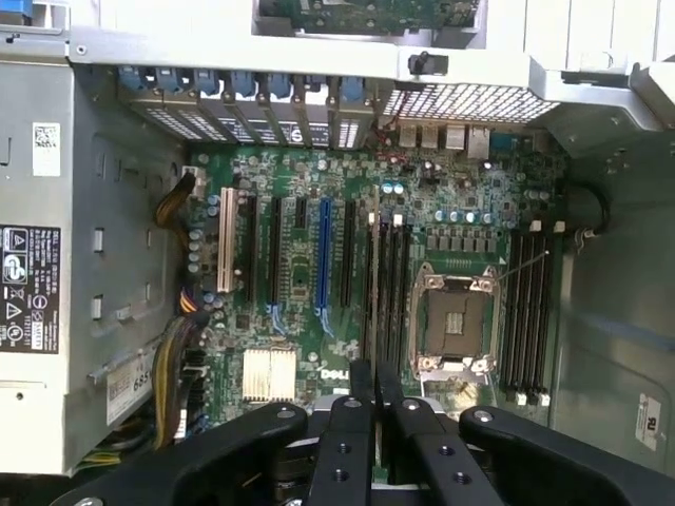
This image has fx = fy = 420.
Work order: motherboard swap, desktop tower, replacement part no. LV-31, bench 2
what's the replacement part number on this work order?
The replacement part number is LV-31.

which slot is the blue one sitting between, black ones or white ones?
between black slots

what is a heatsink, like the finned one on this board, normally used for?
It draws heat away from a chip to keep it cool.

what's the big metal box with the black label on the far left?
That's the computer's power supply unit.

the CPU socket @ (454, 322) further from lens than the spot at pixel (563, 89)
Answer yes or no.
yes

